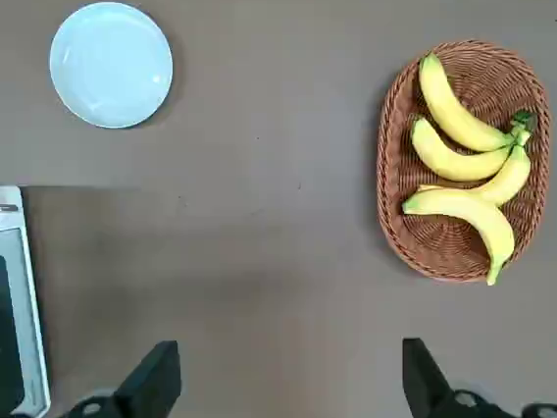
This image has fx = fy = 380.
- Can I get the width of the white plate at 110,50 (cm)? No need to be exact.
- about 18 cm
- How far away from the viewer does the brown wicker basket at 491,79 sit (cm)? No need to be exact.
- about 56 cm
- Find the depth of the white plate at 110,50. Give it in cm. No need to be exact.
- about 58 cm
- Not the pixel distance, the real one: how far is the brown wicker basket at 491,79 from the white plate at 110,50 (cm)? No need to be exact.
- about 58 cm
